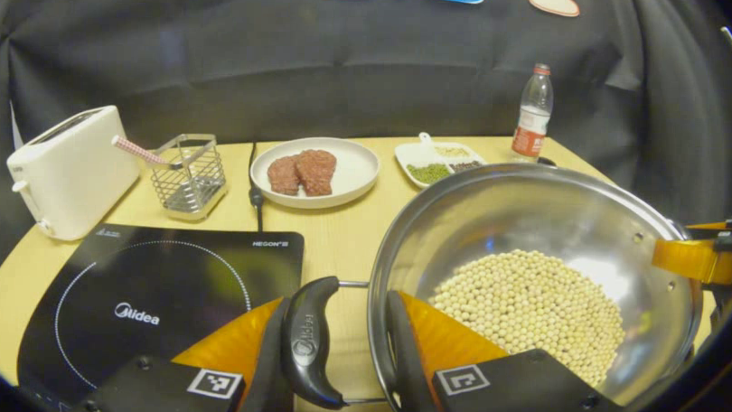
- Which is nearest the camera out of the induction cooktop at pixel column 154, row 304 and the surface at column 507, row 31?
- the induction cooktop at pixel column 154, row 304
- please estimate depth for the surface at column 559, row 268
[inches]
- 8.5 in
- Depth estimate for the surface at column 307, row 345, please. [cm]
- 9.9 cm
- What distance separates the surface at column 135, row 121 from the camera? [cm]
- 49.6 cm
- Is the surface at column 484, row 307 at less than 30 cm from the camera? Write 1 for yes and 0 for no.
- 1
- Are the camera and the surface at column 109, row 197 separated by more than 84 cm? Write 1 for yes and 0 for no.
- 0
